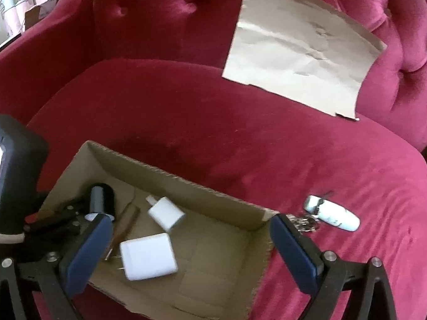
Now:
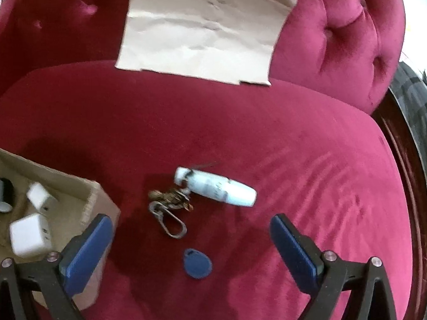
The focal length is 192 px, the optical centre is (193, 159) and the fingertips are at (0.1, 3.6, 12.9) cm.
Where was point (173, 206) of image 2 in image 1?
[304, 229]
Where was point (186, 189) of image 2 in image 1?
[316, 216]
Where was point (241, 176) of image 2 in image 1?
[345, 204]
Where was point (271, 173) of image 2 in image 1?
[363, 204]
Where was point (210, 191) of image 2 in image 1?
[332, 218]
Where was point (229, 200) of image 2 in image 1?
[341, 226]
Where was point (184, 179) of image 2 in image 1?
[317, 207]
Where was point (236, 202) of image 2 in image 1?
[345, 227]
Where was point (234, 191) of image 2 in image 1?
[348, 218]
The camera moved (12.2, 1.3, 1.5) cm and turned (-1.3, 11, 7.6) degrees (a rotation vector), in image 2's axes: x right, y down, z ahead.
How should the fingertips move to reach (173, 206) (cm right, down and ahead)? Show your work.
In image 1: (304, 229)
Lens distortion: too large to triangulate
Estimated depth ≈ 19.8 cm
Right of the camera ≈ -2.1 cm
Down from the camera ≈ 5.0 cm
From the fingertips = (right, down, depth) - fingertips = (-2.1, 5.0, 19.8) - (0.1, 3.6, 12.9) = (-2.2, 1.4, 6.9) cm
Would the fingertips close on that exact spot? no
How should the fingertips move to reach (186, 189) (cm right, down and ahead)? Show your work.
In image 1: (316, 216)
Lens distortion: too large to triangulate
Estimated depth ≈ 20.0 cm
Right of the camera = (x - centre x) · depth / focal length = (186 - 193) · 20.0 / 192 = -0.7 cm
Down from the camera = (y - centre y) · depth / focal length = (189 - 159) · 20.0 / 192 = 3.1 cm
From the fingertips = (right, down, depth) - fingertips = (-0.7, 3.1, 20.0) - (0.1, 3.6, 12.9) = (-0.8, -0.5, 7.1) cm
Would the fingertips close on that exact spot? no
